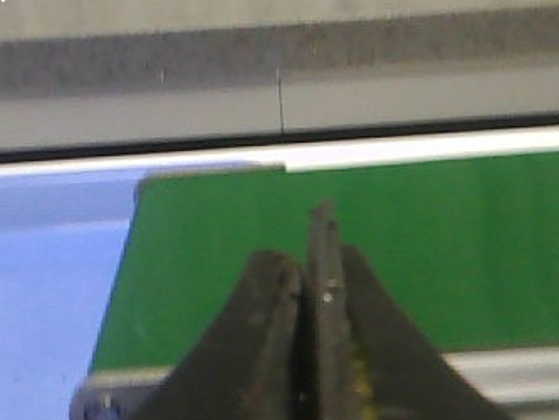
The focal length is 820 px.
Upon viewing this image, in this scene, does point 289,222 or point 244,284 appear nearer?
point 244,284

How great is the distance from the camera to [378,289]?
0.102 m

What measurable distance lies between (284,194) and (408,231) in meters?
0.070

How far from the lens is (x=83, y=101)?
601 mm

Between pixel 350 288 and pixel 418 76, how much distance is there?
0.513 meters

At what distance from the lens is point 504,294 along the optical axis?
13.05 inches

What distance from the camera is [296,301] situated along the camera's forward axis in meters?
0.108

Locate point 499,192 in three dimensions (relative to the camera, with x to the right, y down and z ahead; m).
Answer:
(0.107, -0.009, 0.398)

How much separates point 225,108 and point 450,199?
0.253 meters

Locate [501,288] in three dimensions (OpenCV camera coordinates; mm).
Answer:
(89, 31, 335)

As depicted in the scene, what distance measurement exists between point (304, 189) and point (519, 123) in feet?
0.880

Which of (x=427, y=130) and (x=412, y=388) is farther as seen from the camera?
(x=427, y=130)

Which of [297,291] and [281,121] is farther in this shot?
[281,121]

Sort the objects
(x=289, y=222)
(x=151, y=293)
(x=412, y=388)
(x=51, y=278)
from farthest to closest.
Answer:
(x=51, y=278), (x=289, y=222), (x=151, y=293), (x=412, y=388)

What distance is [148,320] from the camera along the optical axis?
336 millimetres

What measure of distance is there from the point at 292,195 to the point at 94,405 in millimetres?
149

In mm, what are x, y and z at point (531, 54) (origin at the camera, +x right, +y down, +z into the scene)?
(183, -112, 586)

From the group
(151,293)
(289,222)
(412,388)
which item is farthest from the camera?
(289,222)

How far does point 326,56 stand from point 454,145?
0.114 metres

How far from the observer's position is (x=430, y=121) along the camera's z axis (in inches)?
24.32

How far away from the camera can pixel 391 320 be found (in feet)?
0.312

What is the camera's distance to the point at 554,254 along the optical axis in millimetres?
351

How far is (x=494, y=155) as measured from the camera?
432 mm
